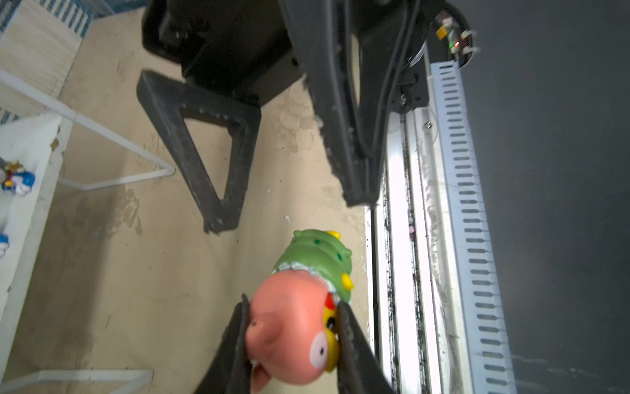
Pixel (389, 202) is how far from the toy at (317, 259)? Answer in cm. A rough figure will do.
23 cm

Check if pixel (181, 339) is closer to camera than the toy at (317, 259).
no

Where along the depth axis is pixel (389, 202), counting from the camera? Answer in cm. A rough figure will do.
30 cm

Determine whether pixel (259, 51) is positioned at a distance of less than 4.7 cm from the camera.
no

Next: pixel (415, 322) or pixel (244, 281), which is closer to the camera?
pixel (415, 322)

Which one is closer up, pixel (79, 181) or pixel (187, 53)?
pixel (187, 53)

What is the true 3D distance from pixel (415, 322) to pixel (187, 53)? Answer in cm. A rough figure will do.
32 cm

